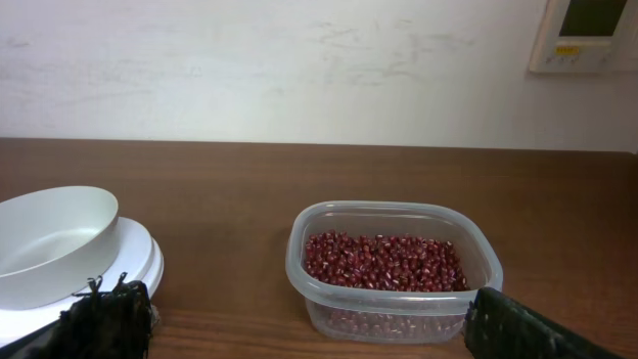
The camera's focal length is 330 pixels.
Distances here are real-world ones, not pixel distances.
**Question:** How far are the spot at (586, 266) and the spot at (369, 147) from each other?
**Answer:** 35.8 cm

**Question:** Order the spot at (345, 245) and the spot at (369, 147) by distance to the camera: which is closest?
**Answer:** The spot at (345, 245)

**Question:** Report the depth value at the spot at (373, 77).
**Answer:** 56.6 cm

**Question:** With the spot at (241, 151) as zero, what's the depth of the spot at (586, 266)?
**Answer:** -24.2 cm

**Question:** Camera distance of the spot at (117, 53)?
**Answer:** 56.2 cm

